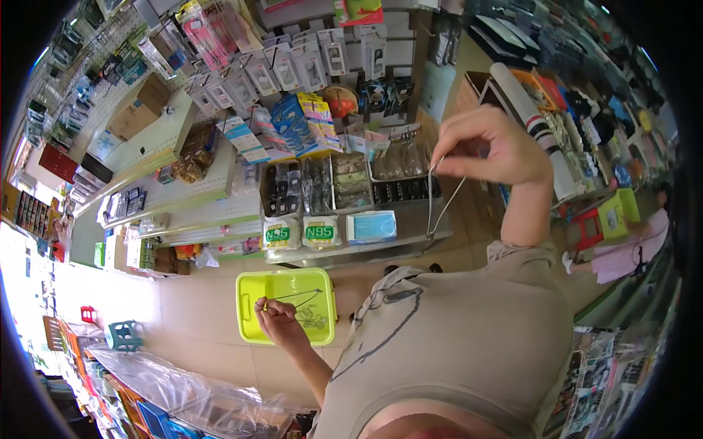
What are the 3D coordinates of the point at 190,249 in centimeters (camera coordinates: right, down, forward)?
(-134.1, 25.9, 159.9)

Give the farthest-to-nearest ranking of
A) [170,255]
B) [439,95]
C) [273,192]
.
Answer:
[170,255]
[273,192]
[439,95]

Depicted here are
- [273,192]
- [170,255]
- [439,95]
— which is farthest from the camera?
[170,255]

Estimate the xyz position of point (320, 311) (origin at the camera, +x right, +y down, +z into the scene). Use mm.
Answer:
(-153, 545, 1261)

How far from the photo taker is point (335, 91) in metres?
0.589

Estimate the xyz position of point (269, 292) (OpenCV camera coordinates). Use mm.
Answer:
(-486, 461, 1318)

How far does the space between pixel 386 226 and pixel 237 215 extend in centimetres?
71.1

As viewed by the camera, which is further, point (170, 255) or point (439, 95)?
point (170, 255)

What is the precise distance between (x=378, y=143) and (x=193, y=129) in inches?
32.58

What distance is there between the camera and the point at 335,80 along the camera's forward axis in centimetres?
59.4

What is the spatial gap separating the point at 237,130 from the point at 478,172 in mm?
759

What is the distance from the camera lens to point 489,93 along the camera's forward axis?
123.1 cm

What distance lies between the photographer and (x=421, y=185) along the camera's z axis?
2.907ft

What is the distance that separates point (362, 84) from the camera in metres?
0.571

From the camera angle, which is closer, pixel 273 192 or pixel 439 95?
pixel 439 95

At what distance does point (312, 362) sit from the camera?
0.408 metres

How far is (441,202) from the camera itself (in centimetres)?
90.2

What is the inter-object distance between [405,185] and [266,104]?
0.619 meters

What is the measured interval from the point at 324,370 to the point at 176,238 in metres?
1.634

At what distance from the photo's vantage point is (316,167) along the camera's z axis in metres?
1.004

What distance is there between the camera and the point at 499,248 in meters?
0.326

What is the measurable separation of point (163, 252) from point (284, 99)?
1752 millimetres
